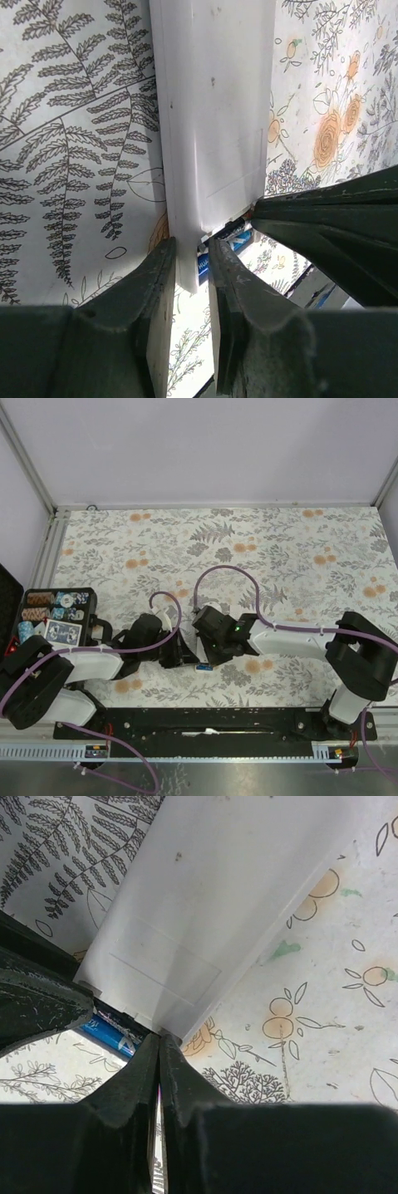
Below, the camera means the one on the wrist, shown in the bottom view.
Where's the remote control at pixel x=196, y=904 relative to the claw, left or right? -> right
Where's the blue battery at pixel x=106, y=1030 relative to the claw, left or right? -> left
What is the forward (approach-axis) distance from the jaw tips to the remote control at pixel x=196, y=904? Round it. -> ~0.02 m
